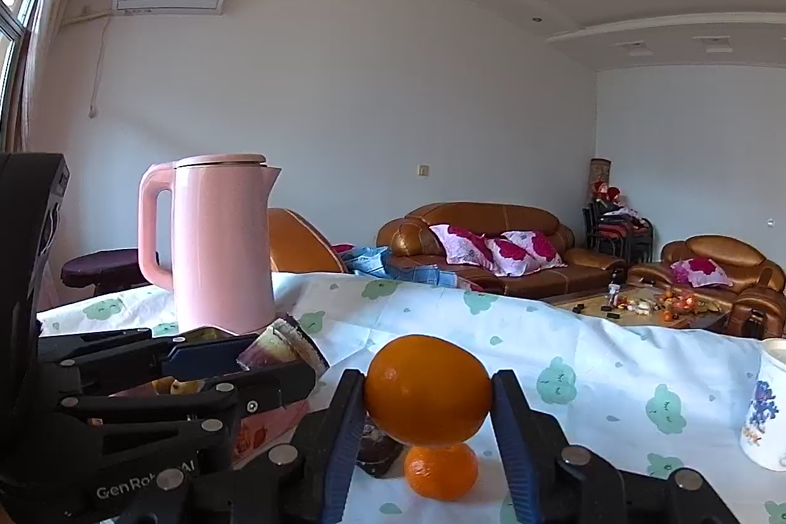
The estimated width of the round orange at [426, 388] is four centimetres.
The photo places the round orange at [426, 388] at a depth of eleven centimetres.
